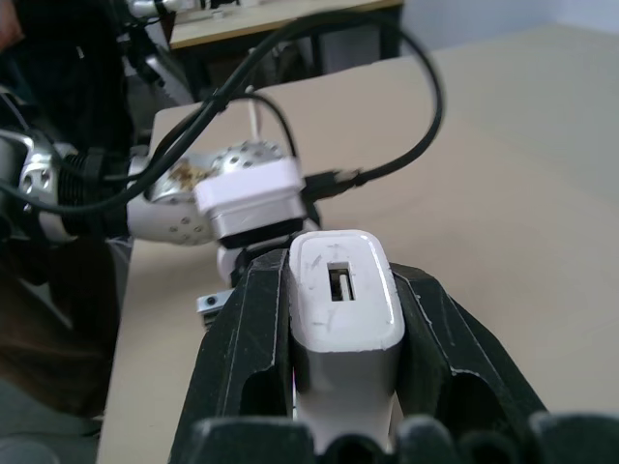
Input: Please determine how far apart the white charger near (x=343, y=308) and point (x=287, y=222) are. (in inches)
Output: That's roughly 4.8 inches.
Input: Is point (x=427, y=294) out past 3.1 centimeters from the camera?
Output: Yes.
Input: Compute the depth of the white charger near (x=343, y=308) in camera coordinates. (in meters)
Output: The depth is 0.075 meters.
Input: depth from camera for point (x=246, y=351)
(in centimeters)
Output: 6.0 centimeters or so.
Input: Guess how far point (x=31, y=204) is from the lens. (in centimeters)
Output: Looks like 22.2 centimeters.
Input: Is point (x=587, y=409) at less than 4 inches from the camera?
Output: No.
